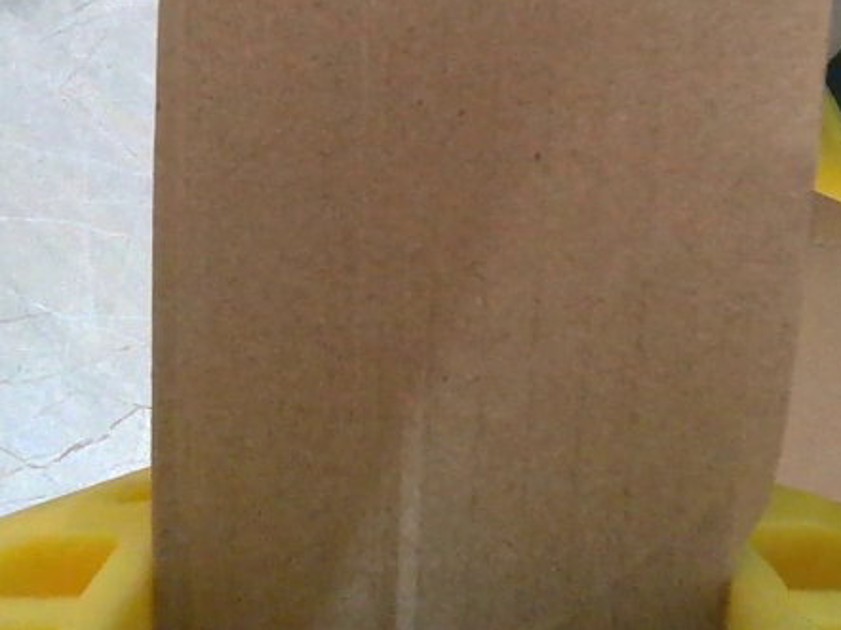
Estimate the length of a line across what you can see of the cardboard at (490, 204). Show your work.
Real size ~ 5.0 cm
Edges: (157, 199), (810, 210)
Size in the image = sqrt((810 - 157)**2 + (210 - 199)**2) = 653 px
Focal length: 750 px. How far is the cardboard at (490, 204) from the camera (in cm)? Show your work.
Depth = focal length * real size / size in the image = 750 * 5.0 / 653 = 5.7 cm
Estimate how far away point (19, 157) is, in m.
0.204
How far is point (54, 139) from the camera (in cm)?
20.4
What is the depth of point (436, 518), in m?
0.060
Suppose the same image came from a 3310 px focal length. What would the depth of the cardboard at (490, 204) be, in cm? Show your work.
Depth = focal length * real size / size in the image = 3310 * 5.0 / 653 = 25.3 cm
